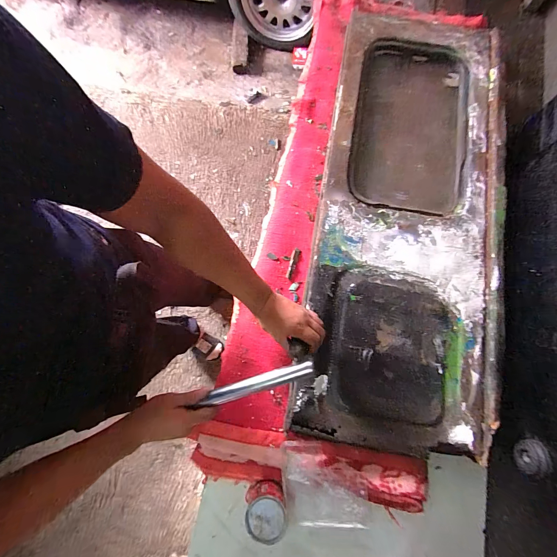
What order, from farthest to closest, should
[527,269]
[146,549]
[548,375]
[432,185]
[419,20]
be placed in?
[146,549] → [419,20] → [432,185] → [527,269] → [548,375]

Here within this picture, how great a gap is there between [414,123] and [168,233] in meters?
0.65

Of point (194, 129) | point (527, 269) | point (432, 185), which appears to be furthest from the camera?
point (194, 129)

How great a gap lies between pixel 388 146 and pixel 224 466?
0.78 m

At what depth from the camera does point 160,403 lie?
1.528 feet

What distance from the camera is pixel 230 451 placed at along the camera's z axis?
578mm

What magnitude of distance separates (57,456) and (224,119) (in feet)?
4.93

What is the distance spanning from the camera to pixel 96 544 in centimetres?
111.6

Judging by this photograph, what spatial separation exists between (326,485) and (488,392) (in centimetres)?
34.7

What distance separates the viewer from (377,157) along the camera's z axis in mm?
672

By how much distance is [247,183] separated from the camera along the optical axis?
142.1 cm

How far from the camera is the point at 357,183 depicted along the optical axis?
64.4 centimetres

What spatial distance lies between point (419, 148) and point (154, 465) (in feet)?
4.64

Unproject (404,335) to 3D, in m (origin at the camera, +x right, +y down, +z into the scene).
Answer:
(0.249, 0.113, 0.583)

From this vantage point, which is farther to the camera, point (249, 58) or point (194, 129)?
point (249, 58)

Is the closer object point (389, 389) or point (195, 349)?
point (389, 389)

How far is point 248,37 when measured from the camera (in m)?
1.62

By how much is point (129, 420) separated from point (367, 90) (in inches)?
32.57

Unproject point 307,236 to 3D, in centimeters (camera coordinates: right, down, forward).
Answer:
(6.8, -9.8, 67.5)

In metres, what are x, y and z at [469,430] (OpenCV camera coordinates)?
(0.348, 0.276, 0.542)

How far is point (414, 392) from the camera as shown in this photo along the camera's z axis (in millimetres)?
560

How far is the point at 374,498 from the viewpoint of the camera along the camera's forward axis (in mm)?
547
